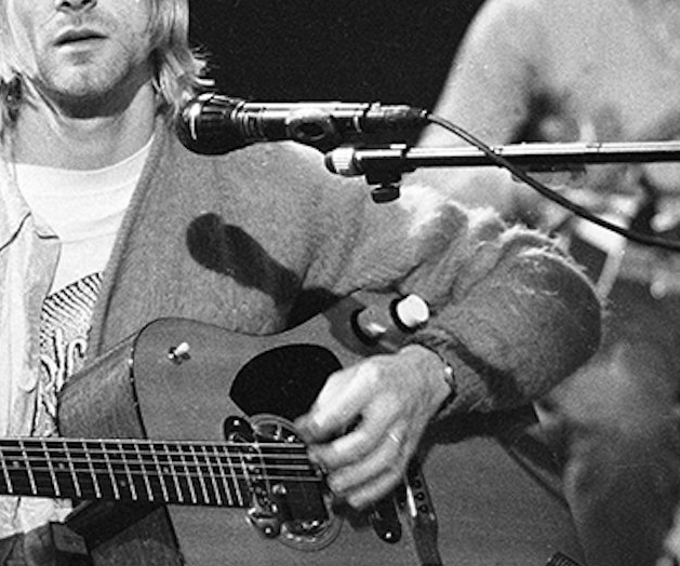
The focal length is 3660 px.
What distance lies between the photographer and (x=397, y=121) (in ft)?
13.7

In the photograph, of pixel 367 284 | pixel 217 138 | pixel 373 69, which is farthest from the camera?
pixel 373 69

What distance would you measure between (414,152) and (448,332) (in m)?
0.85

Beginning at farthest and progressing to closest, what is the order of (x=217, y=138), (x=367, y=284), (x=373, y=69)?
(x=373, y=69) > (x=367, y=284) > (x=217, y=138)

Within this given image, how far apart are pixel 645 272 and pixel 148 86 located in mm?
1810

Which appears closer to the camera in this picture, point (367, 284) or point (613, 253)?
point (367, 284)

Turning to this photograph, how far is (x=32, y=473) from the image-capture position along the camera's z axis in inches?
173

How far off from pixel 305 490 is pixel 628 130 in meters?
2.32

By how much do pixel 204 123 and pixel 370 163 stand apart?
0.66 ft

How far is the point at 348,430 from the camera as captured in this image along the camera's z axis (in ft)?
15.8

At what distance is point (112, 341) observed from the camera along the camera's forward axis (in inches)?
194

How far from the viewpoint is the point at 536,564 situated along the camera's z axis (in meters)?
5.14

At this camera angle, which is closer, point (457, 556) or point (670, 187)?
point (457, 556)

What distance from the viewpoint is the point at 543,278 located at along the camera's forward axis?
5.34 meters

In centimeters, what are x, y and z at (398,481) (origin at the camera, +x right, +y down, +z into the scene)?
(8, 26, 487)

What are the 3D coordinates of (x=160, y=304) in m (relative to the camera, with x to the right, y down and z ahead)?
(-0.24, 0.03, 4.98)

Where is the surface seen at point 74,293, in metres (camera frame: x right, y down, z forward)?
(-0.36, 0.01, 5.00)

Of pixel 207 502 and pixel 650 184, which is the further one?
pixel 650 184

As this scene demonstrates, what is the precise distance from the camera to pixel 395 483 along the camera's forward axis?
484 cm

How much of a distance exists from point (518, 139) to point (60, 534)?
7.64 ft

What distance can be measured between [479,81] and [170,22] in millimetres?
1578

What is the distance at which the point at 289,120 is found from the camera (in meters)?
4.23

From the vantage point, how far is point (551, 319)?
5290mm
